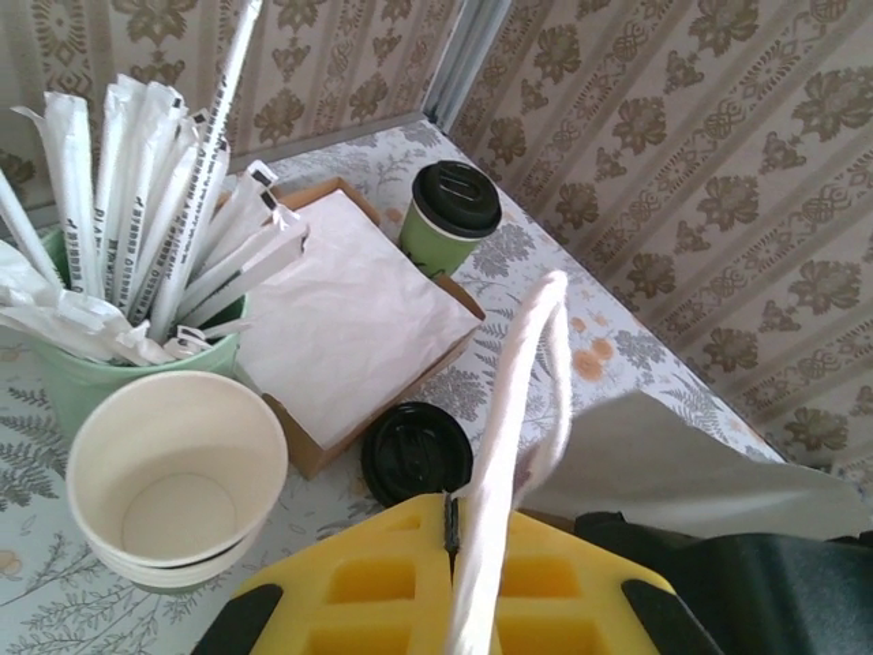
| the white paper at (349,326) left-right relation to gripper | left |
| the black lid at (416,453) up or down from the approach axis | down |
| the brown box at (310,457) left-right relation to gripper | left |
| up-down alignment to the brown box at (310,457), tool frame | down: 18 cm |
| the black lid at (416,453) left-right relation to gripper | left |
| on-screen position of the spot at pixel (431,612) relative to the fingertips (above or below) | below |
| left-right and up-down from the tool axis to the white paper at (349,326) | left: 8 cm and down: 12 cm |
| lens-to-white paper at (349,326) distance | 45 cm |
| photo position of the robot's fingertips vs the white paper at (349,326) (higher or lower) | lower |
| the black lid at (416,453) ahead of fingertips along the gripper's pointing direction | 28 cm |
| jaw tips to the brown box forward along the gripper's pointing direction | 23 cm |
